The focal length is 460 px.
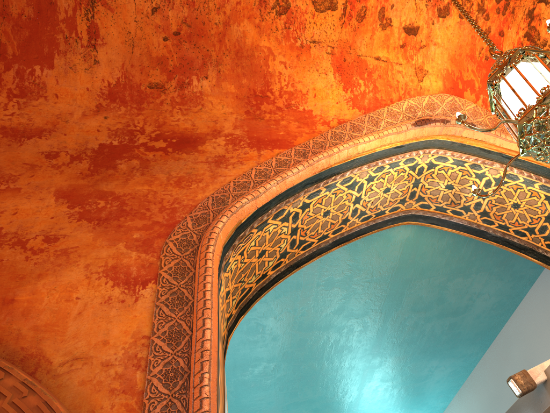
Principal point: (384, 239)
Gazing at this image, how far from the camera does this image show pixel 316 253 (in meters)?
4.21

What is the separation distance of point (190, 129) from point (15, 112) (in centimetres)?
110

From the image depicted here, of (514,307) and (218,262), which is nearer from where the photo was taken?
(218,262)

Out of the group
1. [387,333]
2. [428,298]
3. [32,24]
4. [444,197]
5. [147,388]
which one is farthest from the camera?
[387,333]

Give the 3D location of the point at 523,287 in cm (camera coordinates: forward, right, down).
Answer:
(661, 201, 70)

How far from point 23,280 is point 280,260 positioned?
176 centimetres

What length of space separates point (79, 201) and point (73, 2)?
164 centimetres

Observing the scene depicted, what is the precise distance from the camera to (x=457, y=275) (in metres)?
5.95

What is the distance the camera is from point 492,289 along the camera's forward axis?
6.43 meters

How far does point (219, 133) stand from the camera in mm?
3423

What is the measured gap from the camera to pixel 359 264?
5.29 metres

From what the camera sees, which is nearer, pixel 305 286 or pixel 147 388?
pixel 147 388

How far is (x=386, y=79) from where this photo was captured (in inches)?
159

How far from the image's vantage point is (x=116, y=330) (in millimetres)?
2227

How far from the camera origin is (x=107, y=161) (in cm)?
300

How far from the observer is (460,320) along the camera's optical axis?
6.86 meters

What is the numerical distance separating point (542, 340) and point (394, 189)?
355 cm

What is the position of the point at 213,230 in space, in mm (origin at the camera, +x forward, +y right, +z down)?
(2658, -999, -49)

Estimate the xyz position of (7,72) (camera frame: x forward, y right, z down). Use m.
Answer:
(3.16, -2.63, -1.15)

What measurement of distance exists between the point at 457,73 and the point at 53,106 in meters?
3.23

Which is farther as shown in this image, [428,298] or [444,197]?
[428,298]

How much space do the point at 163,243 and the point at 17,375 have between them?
92cm

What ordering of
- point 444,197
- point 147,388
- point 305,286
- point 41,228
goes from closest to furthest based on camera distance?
point 147,388 → point 41,228 → point 444,197 → point 305,286
